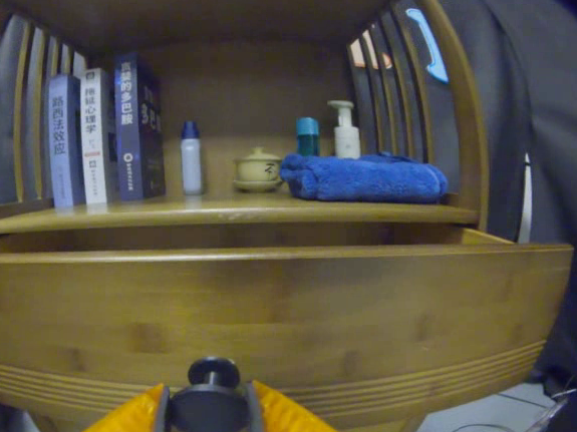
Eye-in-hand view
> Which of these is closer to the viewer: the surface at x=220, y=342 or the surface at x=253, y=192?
The surface at x=220, y=342.
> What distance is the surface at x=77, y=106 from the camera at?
41.1 cm.
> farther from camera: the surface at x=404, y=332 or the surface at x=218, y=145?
The surface at x=218, y=145.
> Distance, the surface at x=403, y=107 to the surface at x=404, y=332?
40.7 cm.
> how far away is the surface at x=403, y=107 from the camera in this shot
45.4 cm.
